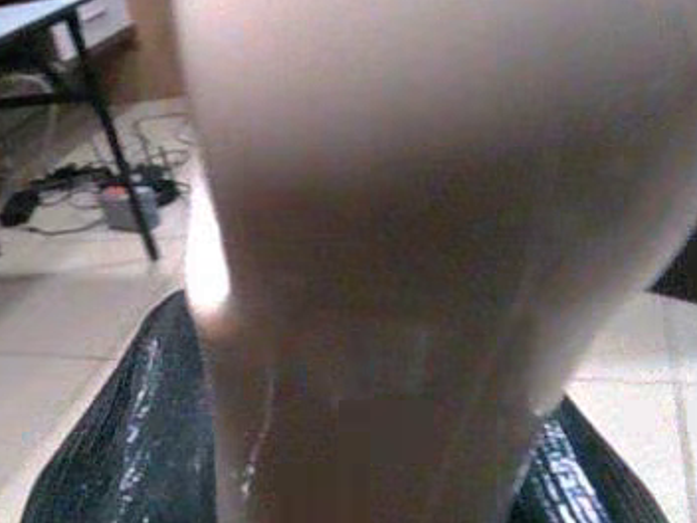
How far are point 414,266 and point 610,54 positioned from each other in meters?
0.02

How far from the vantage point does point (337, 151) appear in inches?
1.86

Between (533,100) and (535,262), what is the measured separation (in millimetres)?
11

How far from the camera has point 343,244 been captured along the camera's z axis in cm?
5.0

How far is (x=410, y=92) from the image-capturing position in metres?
0.05

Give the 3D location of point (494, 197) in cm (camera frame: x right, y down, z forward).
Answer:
(0.8, -0.4, 4.9)

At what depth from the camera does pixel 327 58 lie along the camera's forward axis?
0.05 metres

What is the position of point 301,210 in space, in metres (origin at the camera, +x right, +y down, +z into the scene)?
(-0.003, -0.003, 0.049)

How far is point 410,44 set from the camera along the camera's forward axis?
0.150 feet

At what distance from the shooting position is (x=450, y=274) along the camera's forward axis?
0.168 ft

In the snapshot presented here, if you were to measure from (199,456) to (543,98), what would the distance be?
3.5 cm

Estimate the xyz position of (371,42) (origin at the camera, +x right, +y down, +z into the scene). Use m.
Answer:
(0.001, -0.012, 0.046)

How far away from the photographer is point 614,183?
0.05 metres

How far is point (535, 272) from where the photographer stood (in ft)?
0.18

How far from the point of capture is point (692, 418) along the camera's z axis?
1133mm
